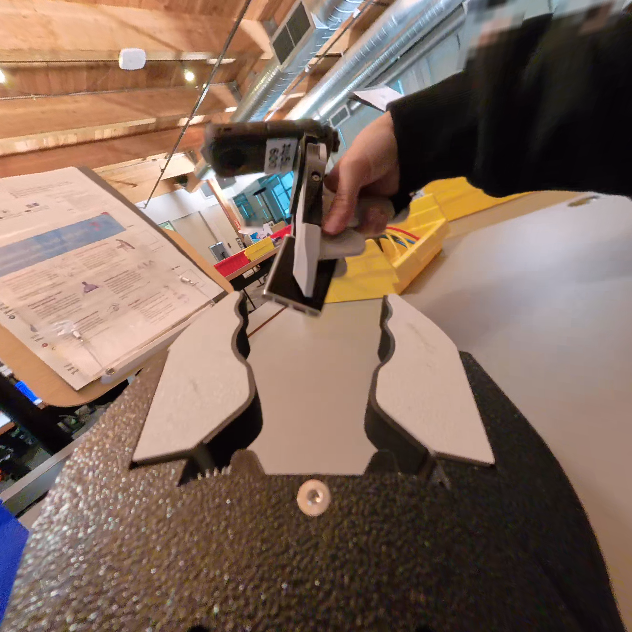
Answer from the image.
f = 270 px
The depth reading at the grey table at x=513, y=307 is 0.271 meters.
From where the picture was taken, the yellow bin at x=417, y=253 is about 0.423 meters away.
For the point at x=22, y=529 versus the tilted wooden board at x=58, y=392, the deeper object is the tilted wooden board at x=58, y=392.
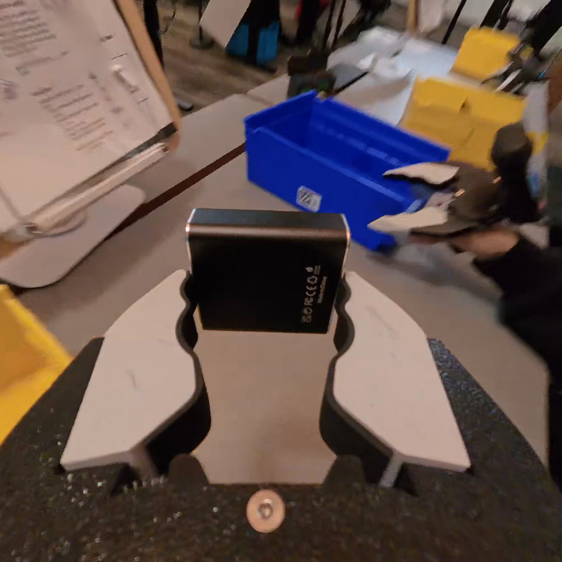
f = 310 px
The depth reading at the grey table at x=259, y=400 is 0.311 meters.
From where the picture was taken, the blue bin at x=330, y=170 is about 0.454 meters away.
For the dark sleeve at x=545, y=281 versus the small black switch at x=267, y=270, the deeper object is the dark sleeve.
